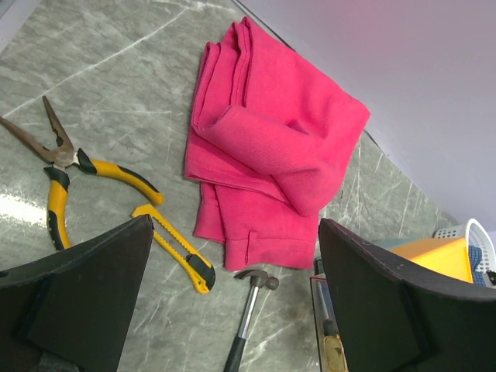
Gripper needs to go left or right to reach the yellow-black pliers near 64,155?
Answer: left
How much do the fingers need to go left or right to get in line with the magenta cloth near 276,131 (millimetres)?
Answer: 38 to the right
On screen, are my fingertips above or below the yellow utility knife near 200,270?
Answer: above
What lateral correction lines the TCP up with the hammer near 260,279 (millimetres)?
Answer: 23 to the right
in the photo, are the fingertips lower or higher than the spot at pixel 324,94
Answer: lower
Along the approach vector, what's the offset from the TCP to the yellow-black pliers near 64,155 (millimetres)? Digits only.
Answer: 117
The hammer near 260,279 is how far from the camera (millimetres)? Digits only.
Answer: 397
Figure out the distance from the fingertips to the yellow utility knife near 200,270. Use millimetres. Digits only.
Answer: 221
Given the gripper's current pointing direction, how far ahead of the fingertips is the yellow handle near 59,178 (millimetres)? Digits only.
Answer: 97
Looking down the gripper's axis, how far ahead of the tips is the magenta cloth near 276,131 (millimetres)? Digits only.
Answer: 196
